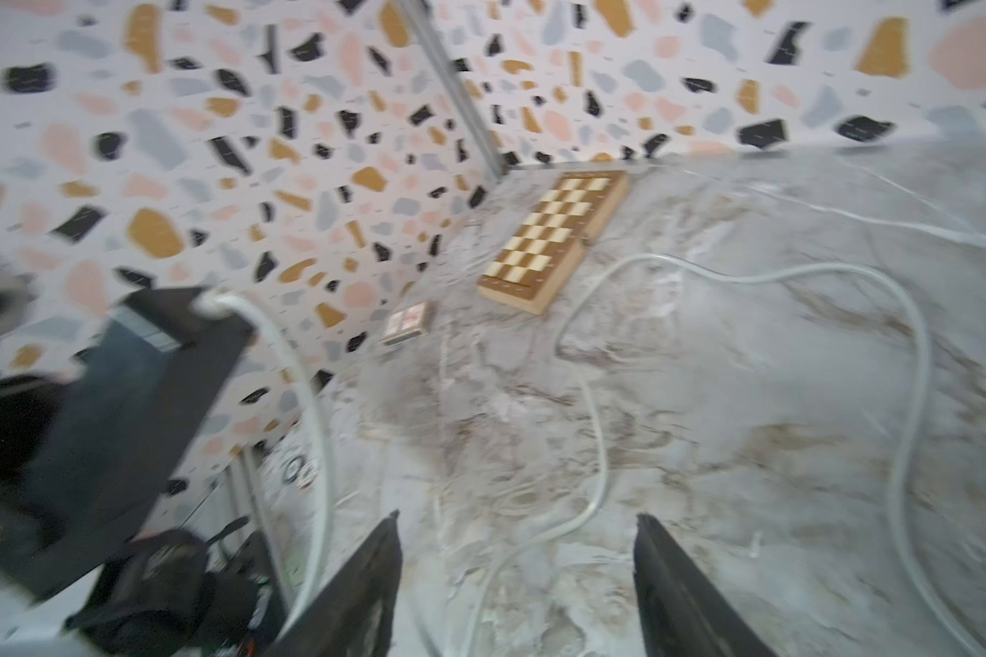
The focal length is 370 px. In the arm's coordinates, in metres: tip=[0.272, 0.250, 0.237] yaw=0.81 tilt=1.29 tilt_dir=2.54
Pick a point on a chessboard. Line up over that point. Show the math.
Chessboard: at (542, 254)
Spot straight below the gripper: (684, 647)
Error right in the image ≈ -0.066 m
Error up in the image ≈ 0.391 m
Image right, in the arm's axes = (cos(yaw), sin(yaw)) = (cos(0.81), sin(0.81)) = (0.689, 0.724)
Image up, in the arm's axes = (-sin(yaw), cos(yaw)) = (-0.724, 0.689)
Move = error right × image right + error up × image up = -0.066 × (0.689, 0.724) + 0.391 × (-0.724, 0.689) = (-0.329, 0.222) m
Goal = tip + move = (0.272, 0.250) + (-0.329, 0.222) = (-0.057, 0.472) m
Distance to move = √((-0.329)² + 0.222²) = 0.397 m
Lined up before moving (within 0.02 m)? 0.397 ≥ 0.02, so no
